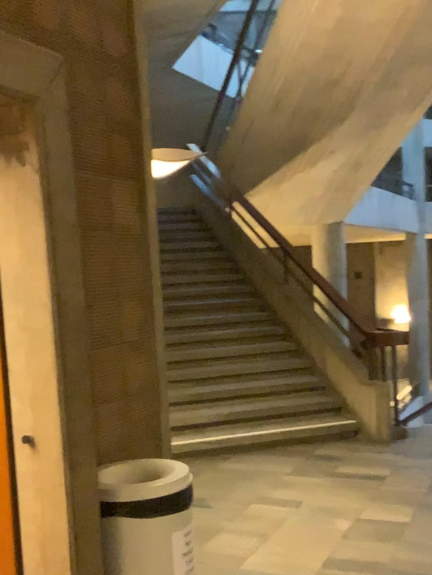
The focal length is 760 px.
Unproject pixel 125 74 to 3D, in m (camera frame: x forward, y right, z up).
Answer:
(3.60, -0.43, 0.99)

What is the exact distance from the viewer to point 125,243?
3590mm

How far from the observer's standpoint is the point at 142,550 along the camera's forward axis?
2.81 meters

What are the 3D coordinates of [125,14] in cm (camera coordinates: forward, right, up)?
(360, -42, 127)

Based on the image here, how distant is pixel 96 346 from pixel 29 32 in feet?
4.58

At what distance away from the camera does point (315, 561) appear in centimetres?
373

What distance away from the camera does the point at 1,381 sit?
254 centimetres

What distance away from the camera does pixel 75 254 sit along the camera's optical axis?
102 inches

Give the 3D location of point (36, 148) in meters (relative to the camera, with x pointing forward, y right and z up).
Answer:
(2.47, -0.58, 0.45)

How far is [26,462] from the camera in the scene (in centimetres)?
255

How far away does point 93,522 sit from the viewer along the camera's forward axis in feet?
8.45

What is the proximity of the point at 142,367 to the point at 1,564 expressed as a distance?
1246 mm

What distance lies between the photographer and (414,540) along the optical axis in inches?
155

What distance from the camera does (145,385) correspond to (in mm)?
3622
